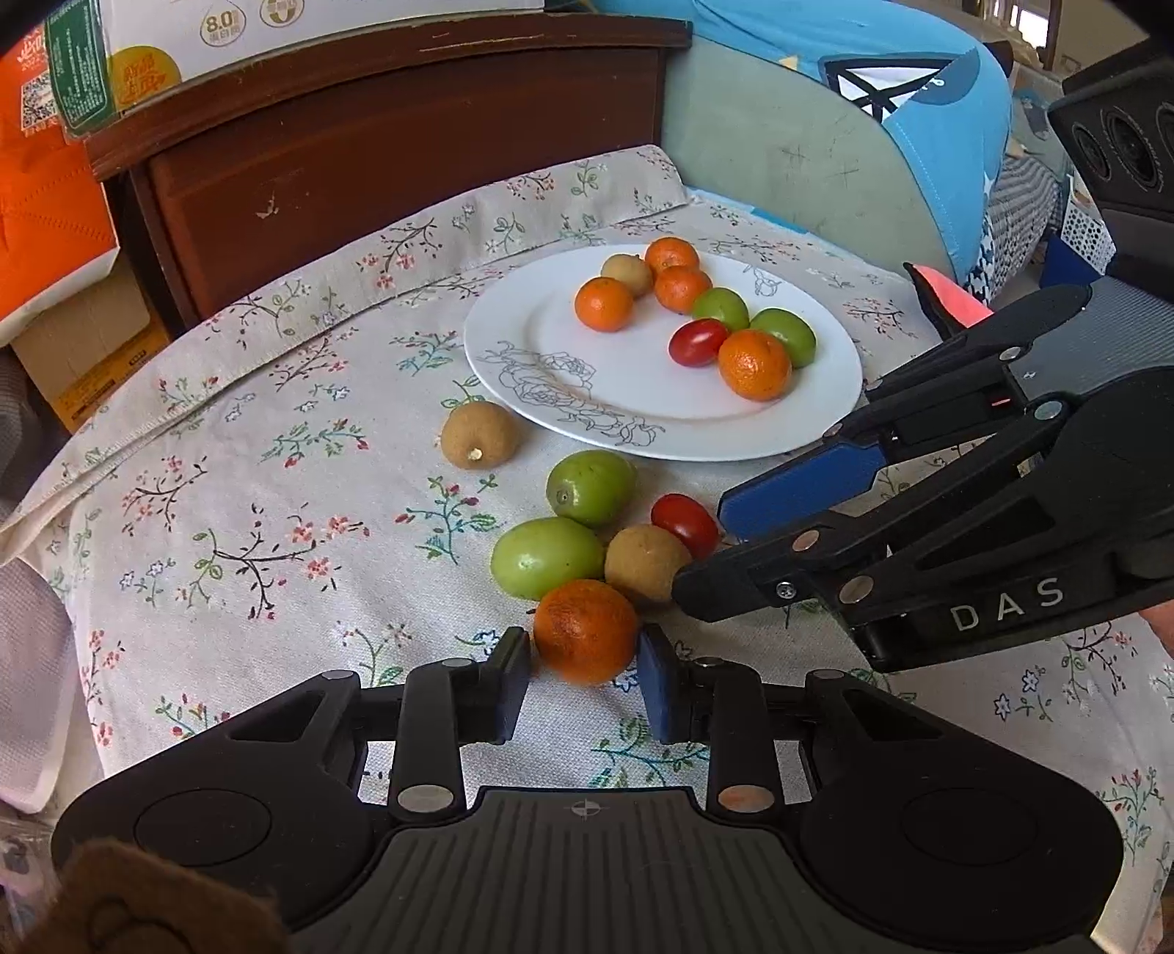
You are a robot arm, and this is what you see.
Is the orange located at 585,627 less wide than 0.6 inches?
No
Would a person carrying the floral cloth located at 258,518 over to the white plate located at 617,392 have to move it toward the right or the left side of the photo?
right
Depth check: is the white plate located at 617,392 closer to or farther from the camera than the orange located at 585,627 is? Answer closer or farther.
farther
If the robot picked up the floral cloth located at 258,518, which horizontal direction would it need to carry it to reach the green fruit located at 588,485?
right
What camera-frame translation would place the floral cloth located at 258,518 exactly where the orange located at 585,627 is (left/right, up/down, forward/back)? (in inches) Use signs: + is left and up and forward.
-5.5, -1.1, -2.1
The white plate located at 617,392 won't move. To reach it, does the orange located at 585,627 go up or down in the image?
up
